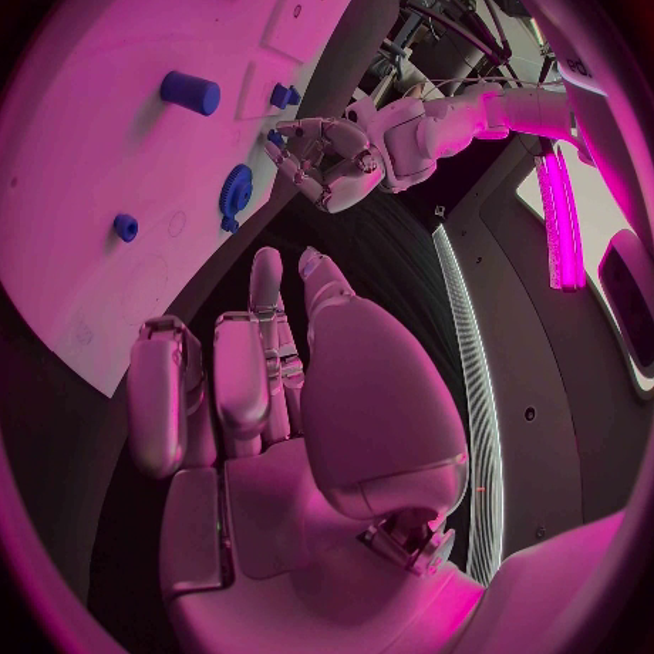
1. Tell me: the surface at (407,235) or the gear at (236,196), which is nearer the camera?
The gear at (236,196) is nearer.
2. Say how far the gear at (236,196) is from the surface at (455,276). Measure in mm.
Around 2400 mm.
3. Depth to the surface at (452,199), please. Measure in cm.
It's 214.2 cm away.
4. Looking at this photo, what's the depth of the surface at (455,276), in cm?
Roughly 193.7 cm from the viewpoint.
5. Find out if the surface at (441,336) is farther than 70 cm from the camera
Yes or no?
Yes.
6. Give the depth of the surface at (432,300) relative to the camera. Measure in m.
It's 1.592 m away.
